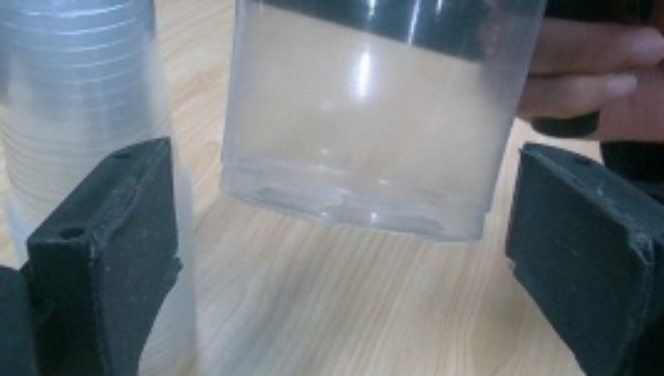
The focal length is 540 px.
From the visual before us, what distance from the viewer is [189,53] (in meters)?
0.51

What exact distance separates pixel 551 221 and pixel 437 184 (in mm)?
20

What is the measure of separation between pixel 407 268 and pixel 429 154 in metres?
0.24

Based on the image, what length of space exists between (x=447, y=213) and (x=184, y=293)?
16.3 centimetres

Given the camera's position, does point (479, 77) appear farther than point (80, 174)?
No

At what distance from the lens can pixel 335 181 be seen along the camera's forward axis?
99 millimetres

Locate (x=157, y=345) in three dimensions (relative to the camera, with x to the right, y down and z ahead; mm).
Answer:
(-76, 68, 232)

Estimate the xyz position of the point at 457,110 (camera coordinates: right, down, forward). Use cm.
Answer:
(2.2, -1.4, 9.7)

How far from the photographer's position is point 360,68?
0.309 feet

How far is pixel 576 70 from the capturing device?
178mm

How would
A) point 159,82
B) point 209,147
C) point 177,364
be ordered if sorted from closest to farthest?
point 159,82
point 177,364
point 209,147

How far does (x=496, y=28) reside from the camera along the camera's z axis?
0.09m

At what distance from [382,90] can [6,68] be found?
0.12 metres

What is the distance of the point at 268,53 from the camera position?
0.10 meters

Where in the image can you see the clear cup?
[385, 50]

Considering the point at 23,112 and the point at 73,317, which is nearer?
the point at 73,317

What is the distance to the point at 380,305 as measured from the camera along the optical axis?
302 millimetres

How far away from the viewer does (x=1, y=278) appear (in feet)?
0.23
